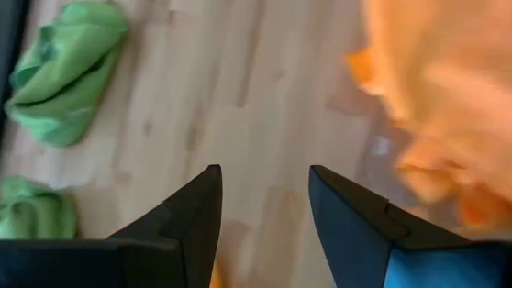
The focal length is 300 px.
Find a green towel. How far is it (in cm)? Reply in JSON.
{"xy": [60, 76], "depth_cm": 37.4}
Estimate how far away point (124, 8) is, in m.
0.418
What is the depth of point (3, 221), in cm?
36.9
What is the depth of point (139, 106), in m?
0.397
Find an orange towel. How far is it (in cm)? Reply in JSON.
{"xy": [441, 64], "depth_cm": 19.1}
